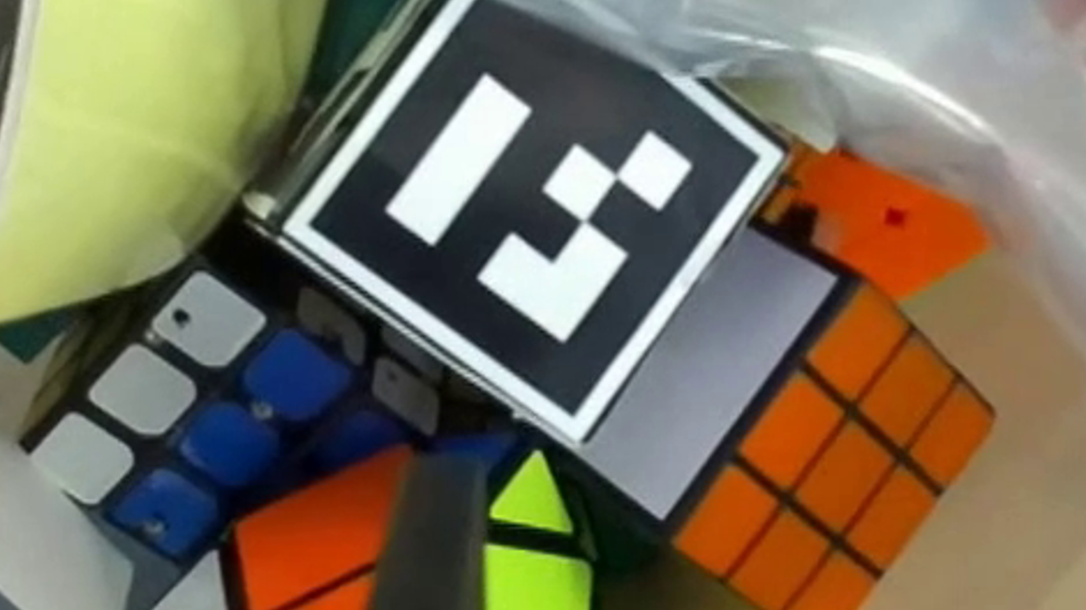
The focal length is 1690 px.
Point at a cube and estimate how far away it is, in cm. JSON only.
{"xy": [784, 444], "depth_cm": 28.8}
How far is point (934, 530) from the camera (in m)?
0.476
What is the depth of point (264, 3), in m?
0.258
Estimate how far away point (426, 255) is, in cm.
24.0
